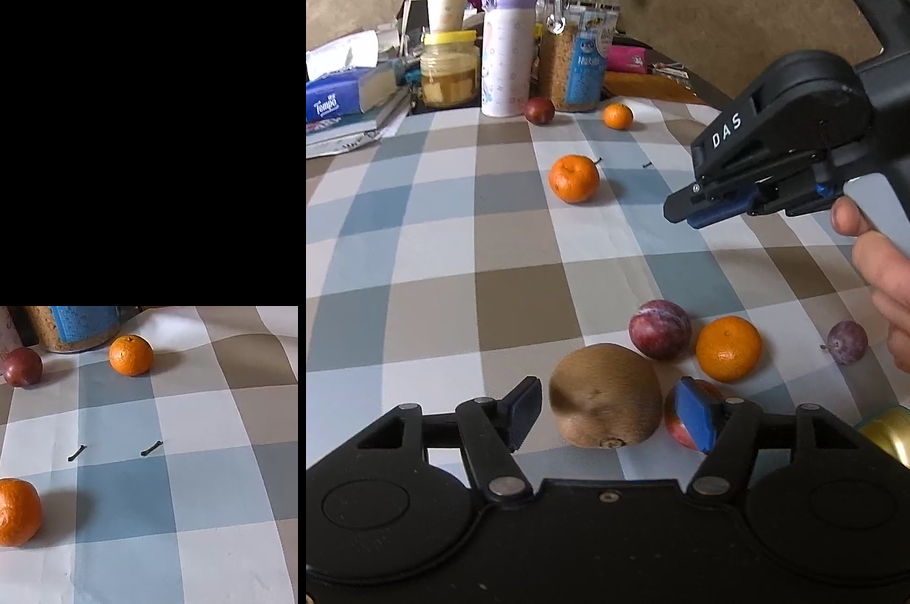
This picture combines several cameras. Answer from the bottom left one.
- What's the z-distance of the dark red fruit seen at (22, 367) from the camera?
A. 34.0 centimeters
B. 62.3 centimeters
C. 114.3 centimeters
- A
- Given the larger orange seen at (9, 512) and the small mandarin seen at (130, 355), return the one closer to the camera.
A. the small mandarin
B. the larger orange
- B
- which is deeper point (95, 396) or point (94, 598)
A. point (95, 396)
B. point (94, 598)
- A
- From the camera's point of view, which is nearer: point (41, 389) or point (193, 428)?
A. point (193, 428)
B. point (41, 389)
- A
